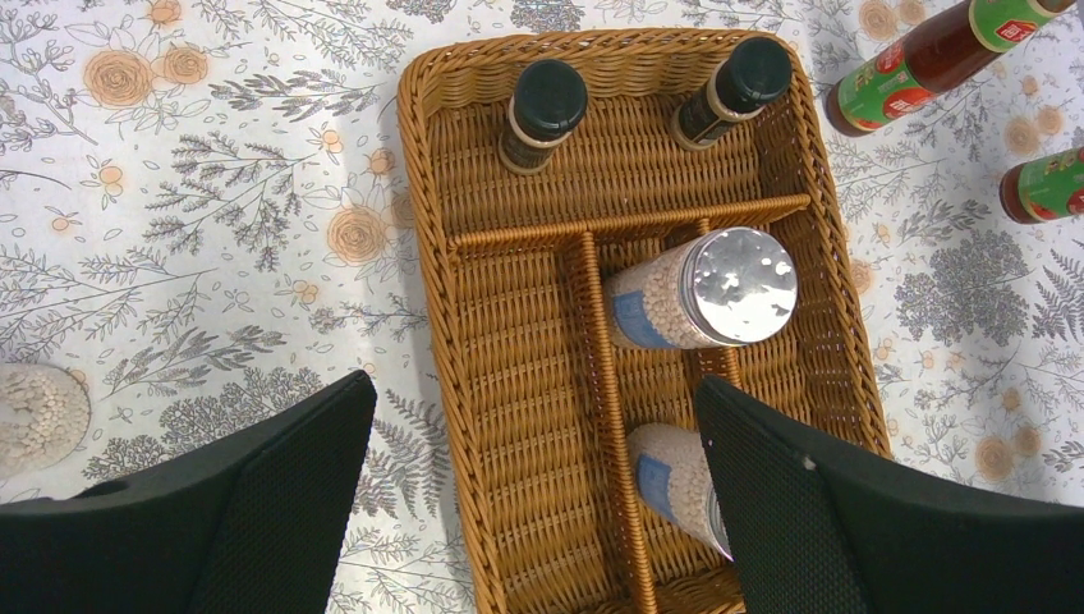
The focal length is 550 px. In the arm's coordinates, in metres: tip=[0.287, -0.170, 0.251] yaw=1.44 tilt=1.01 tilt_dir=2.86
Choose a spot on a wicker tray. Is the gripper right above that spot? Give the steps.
Wicker tray: at (524, 237)
Spot straight below the gripper: (464, 379)
Error right in the image ~ 0.031 m
Error up in the image ~ 0.088 m
Image right, in the arm's axes = (cos(yaw), sin(yaw)) = (cos(1.44), sin(1.44)) = (0.130, 0.991)
Image up, in the arm's axes = (-sin(yaw), cos(yaw)) = (-0.991, 0.130)
Move = error right * image right + error up * image up = 0.031 * (0.130, 0.991) + 0.088 * (-0.991, 0.130) = (-0.083, 0.042) m
Goal = tip + move = (0.287, -0.170) + (-0.083, 0.042) = (0.204, -0.128) m
Length of the move = sqrt((-0.083)**2 + 0.042**2) = 0.093 m
Lined up (within 0.02 m)? 0.093 >= 0.02, so no
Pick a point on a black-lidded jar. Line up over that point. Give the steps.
Black-lidded jar: at (747, 83)
Spot straight below the gripper: (464, 379)
Error right in the image ~ 0.154 m
Error up in the image ~ 0.174 m
Image right, in the arm's axes = (cos(yaw), sin(yaw)) = (cos(1.44), sin(1.44)) = (0.130, 0.991)
Image up, in the arm's axes = (-sin(yaw), cos(yaw)) = (-0.991, 0.130)
Move = error right * image right + error up * image up = 0.154 * (0.130, 0.991) + 0.174 * (-0.991, 0.130) = (-0.152, 0.175) m
Goal = tip + move = (0.287, -0.170) + (-0.152, 0.175) = (0.135, 0.005) m
Length of the move = sqrt((-0.152)**2 + 0.175**2) = 0.232 m
Already lined up (within 0.02 m)? 0.232 >= 0.02, so no
